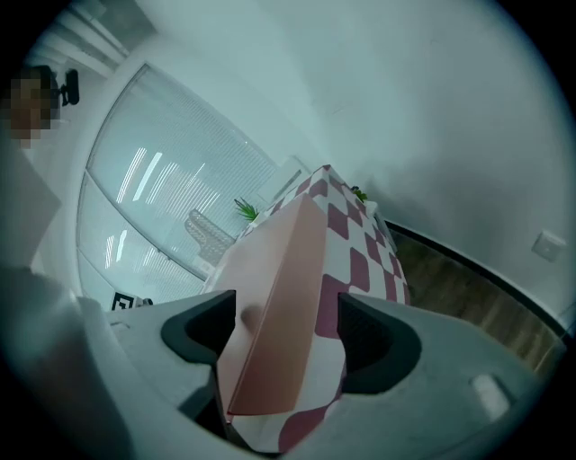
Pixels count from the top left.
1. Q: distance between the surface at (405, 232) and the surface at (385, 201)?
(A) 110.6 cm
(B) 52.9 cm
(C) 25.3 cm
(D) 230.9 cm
(C) 25.3 cm
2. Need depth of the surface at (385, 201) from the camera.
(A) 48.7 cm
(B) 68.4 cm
(B) 68.4 cm
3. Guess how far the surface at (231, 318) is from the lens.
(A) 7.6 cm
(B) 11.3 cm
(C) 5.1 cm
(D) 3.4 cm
(A) 7.6 cm
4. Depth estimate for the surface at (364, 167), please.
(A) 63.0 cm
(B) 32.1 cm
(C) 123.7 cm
(A) 63.0 cm
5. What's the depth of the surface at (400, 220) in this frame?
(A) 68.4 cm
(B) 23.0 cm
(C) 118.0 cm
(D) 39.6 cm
(A) 68.4 cm
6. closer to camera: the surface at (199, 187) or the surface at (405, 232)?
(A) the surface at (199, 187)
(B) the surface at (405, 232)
(B) the surface at (405, 232)
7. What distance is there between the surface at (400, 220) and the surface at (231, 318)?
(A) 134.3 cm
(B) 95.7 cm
(B) 95.7 cm
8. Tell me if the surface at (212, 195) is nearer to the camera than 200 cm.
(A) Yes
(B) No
(A) Yes
